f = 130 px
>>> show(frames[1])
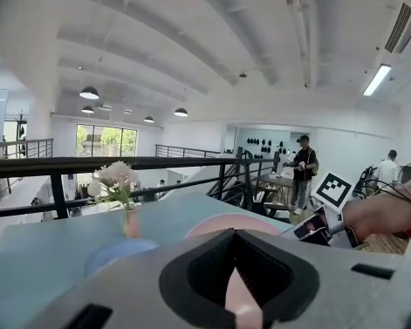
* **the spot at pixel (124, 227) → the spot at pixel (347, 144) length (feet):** 16.5
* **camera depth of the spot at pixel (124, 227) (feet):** 1.4
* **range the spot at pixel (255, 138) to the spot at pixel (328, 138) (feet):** 9.6
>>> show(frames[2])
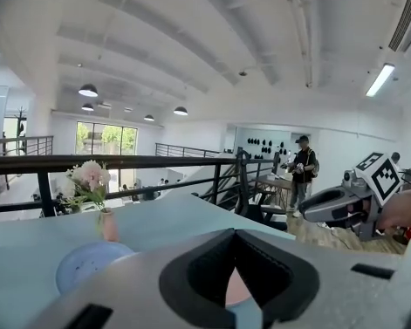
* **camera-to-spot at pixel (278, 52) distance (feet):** 7.5
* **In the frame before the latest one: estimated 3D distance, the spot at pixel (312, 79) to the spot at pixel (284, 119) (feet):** 4.7
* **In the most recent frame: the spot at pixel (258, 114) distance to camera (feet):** 13.4
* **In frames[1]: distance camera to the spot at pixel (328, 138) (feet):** 9.8
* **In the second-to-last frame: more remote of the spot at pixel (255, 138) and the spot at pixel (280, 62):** spot at pixel (255, 138)
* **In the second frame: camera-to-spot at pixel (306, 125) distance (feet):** 10.2
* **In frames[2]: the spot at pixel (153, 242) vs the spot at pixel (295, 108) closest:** spot at pixel (153, 242)
